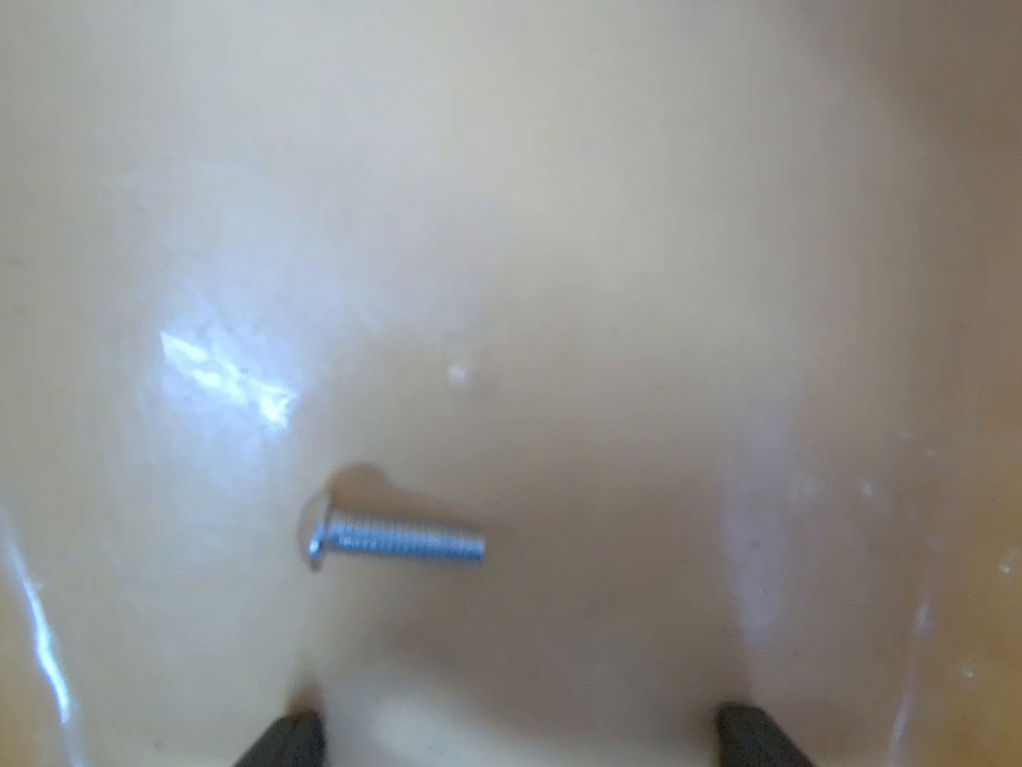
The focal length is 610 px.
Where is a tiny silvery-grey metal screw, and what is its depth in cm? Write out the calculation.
Position in the image: (332, 529)
Opposite edges: (302, 532), (455, 524)
Size in the image = sqrt((455 - 302)^2 + (532 - 524)^2) = 153 px
Actual size ≈ 2.0 cm
Distance from the camera = focal length * actual size / size in the image = 610 * 2.0 / 153 = 8.0 cm
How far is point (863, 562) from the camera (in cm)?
8.5
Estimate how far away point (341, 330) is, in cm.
7.4
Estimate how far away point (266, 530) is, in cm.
8.2
